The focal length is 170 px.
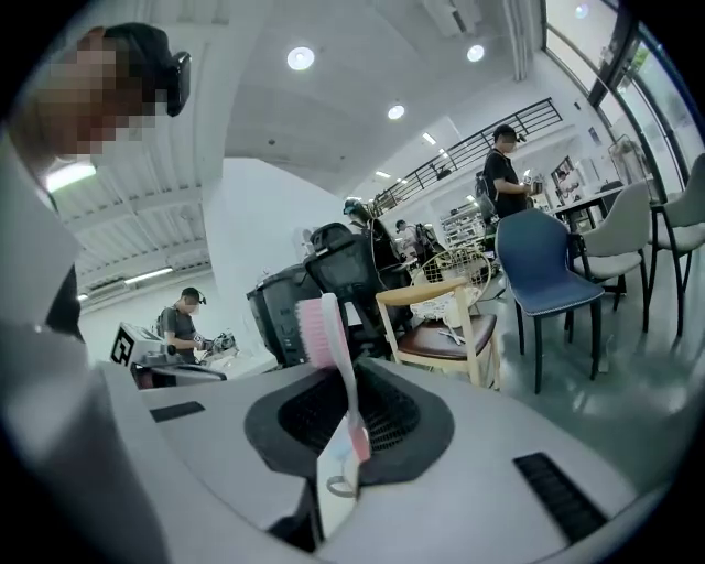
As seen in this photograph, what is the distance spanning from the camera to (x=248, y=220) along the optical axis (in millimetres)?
2347

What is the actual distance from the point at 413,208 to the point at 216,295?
255.86 inches

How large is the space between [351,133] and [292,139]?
6.539ft

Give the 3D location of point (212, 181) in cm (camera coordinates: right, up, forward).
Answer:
(-160.6, 108.0, 138.7)

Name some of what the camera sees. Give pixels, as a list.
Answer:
- railed mezzanine (485, 138)

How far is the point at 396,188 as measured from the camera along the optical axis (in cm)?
587.6

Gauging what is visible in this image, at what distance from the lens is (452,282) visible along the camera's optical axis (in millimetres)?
430

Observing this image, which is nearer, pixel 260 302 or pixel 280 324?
pixel 280 324

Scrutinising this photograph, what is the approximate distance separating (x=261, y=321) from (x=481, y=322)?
75.81 inches

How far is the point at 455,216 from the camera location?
4749mm

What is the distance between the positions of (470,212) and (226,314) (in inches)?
243.98

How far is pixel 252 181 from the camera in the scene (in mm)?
2502

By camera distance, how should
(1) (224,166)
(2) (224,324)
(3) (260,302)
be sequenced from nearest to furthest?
(3) (260,302), (1) (224,166), (2) (224,324)

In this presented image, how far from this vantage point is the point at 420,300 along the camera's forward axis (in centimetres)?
48.3

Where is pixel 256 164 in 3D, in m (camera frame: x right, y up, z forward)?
(-1.904, 2.176, 2.604)

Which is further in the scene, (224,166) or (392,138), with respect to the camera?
(392,138)

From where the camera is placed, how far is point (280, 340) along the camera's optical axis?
1.50 meters

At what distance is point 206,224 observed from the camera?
1.33 metres
